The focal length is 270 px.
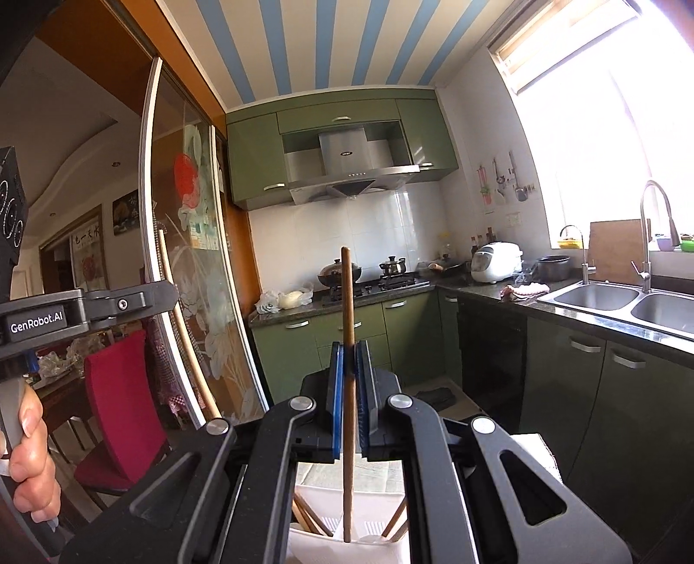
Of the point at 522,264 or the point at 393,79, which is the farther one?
the point at 393,79

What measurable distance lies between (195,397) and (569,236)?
6.580 feet

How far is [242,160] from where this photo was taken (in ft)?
5.595

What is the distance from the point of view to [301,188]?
1692 millimetres

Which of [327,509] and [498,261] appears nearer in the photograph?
[327,509]

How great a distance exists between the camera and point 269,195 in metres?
1.813

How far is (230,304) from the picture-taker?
1.495 m

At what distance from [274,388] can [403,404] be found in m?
1.883

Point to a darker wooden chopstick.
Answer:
(347, 313)

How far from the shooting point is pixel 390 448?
0.219 feet

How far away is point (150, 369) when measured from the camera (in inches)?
41.17

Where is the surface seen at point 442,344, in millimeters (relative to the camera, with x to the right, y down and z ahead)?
(702, 418, 1809)

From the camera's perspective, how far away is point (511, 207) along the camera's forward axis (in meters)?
1.481

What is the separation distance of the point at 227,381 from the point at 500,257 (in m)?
1.603

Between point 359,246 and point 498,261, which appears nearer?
point 498,261

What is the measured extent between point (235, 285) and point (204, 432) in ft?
5.718

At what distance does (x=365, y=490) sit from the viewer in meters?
0.361

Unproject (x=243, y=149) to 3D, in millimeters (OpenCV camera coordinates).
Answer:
(-753, -1013, 1695)
